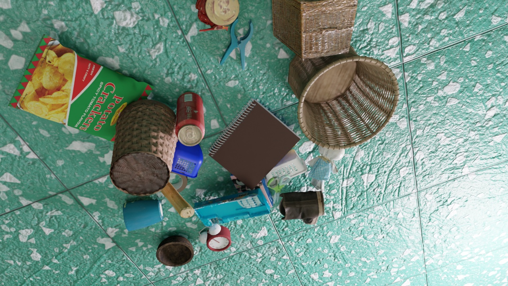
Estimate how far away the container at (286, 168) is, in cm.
106.4
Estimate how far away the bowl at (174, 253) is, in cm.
120.7
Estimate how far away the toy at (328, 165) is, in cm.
104.6
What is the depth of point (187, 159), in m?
0.94
